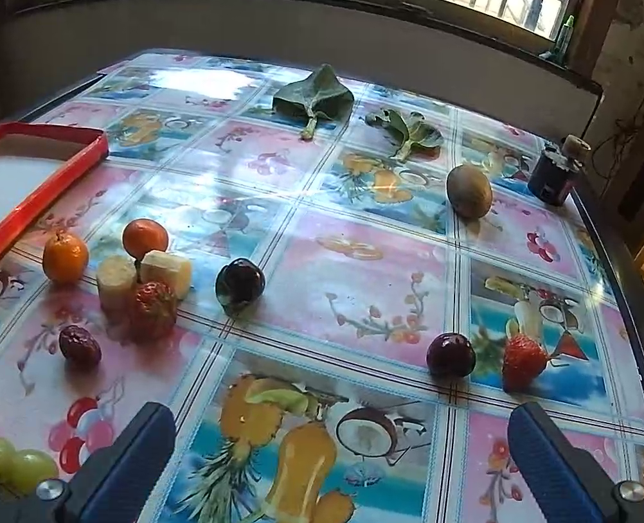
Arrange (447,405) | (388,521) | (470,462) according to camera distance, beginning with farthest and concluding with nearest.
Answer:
(447,405)
(470,462)
(388,521)

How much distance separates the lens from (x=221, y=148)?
0.397 metres

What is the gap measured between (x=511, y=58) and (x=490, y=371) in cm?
124.8

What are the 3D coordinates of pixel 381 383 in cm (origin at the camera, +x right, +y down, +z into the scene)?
(3.4, 7.1, 21.9)

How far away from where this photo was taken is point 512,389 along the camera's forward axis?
223mm

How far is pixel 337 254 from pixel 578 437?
21.8 cm

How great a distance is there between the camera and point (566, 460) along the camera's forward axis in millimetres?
67

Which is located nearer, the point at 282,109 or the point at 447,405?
the point at 447,405

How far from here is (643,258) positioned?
107.7 cm

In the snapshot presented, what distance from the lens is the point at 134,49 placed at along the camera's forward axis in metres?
1.289

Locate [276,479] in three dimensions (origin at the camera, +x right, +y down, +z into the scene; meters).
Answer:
(-0.023, 0.104, 0.169)

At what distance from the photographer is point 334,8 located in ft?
3.651

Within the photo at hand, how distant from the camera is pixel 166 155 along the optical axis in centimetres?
37.6

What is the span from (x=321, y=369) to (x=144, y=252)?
13.9 cm

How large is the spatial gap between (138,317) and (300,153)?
0.860 ft

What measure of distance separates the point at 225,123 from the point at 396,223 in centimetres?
25.0

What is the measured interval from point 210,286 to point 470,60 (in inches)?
48.93

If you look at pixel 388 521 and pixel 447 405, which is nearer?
pixel 388 521

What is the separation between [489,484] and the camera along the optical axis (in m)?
0.175

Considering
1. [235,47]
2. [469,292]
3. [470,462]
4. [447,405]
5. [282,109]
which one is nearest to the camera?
[470,462]

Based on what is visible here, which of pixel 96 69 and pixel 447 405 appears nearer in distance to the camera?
pixel 447 405

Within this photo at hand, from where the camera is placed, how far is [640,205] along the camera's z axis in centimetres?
105.8

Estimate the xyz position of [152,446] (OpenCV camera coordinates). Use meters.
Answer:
(-0.045, 0.047, 0.088)
